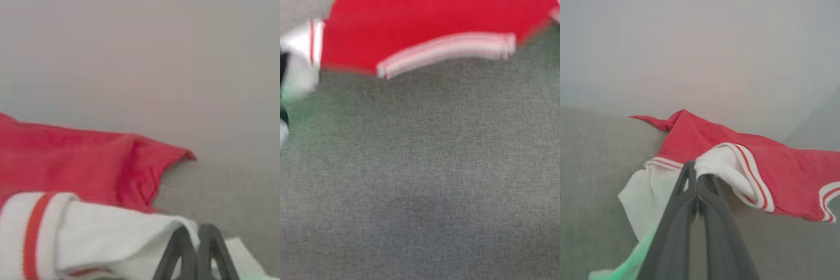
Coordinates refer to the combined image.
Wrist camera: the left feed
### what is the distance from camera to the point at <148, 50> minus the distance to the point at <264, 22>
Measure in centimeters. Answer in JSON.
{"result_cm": 6.2}

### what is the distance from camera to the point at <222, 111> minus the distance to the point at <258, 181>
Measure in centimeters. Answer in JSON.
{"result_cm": 15.8}

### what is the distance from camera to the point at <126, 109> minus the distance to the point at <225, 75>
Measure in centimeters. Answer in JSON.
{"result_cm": 7.9}

